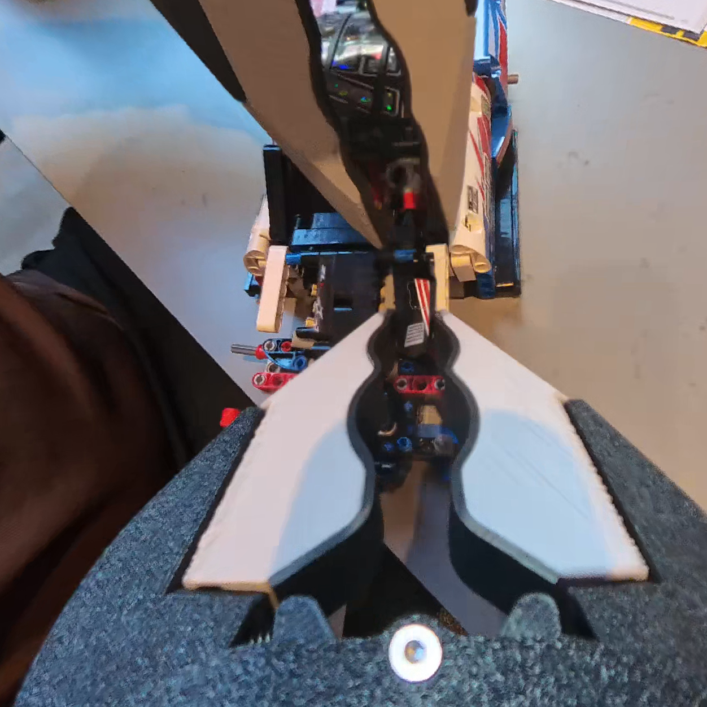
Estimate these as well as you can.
Query: Pixel x=672, y=6 or pixel x=607, y=580, farther from camera?
Result: Pixel x=672, y=6.
Query: How far does pixel x=48, y=506 lie from the point of view of this shot?
Result: 25.8 centimeters.
Query: Find the distance between pixel x=607, y=580 and pixel x=322, y=179.
Result: 13.7 centimeters.
